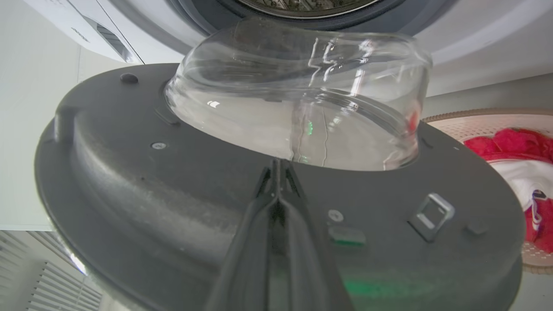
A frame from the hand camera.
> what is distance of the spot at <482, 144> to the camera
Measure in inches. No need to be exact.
16 in
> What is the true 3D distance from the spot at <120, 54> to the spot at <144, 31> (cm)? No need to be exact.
10 cm
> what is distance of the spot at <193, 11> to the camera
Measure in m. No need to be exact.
0.29 m
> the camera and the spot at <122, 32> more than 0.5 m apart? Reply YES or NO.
NO
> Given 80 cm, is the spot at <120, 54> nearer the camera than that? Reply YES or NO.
YES
